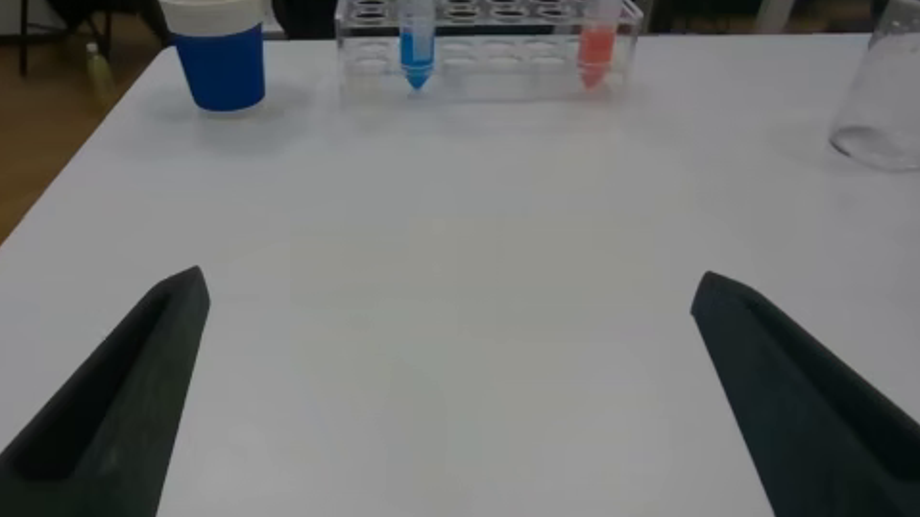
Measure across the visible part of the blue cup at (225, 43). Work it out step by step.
Real span: about 6.4 cm
Endpoints: (174, 45), (261, 43)
Span in pixels = sqrt((261 - 174)^2 + (45 - 43)^2) = 87 px
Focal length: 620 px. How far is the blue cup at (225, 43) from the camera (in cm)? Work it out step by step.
Depth = focal length * real span / span in pixels = 620 * 6.4 / 87 = 45.6 cm
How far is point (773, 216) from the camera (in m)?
0.393
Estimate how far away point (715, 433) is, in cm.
27.0
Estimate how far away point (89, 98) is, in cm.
228.3
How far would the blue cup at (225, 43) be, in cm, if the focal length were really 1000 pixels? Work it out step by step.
Depth = focal length * real span / span in pixels = 1000 * 6.4 / 87 = 73.6 cm
